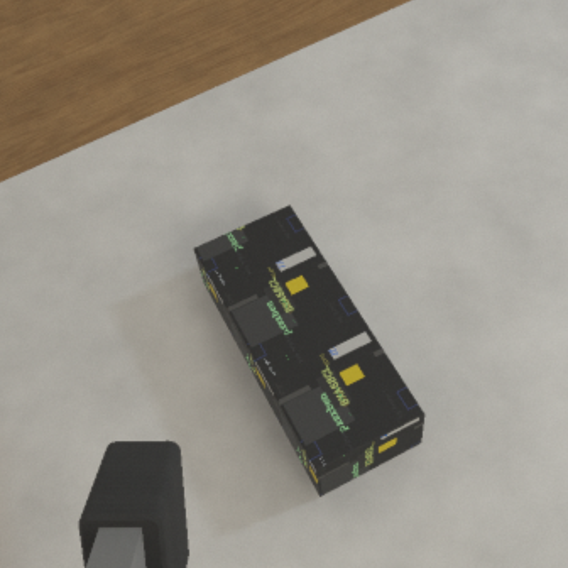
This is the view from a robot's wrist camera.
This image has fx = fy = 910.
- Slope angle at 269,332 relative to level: 0 deg
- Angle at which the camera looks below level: 58 deg
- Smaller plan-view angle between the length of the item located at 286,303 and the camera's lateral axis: 63 deg
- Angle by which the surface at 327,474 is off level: 89 deg
